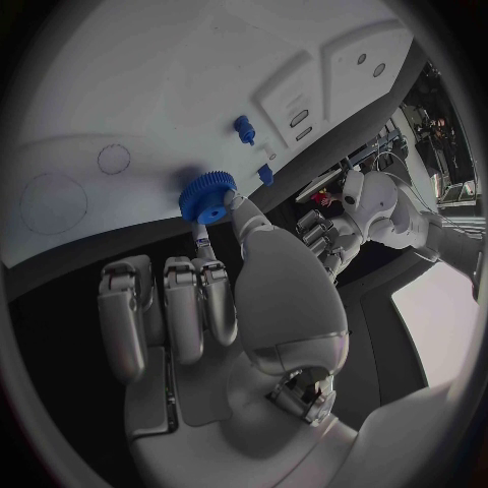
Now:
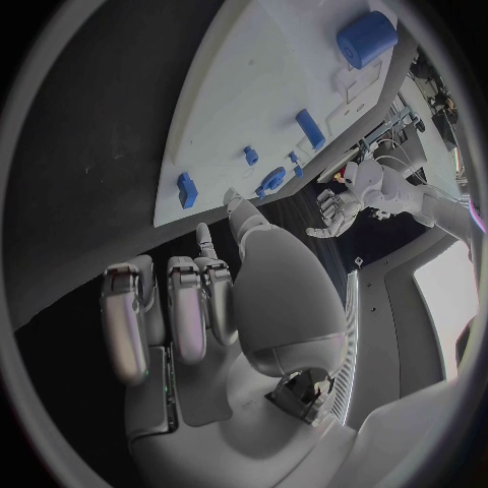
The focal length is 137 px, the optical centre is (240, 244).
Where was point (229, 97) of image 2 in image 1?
out of view
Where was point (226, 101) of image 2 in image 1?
out of view
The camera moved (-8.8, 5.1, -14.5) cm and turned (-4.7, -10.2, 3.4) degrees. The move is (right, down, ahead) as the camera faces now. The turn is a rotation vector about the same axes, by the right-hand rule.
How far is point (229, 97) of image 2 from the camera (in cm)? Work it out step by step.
Same point in image 1: out of view, so can't triangulate
Depth ≈ 7.2 cm
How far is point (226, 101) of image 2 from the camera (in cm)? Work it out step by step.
Same point in image 1: out of view, so can't triangulate
Depth ≈ 7.4 cm
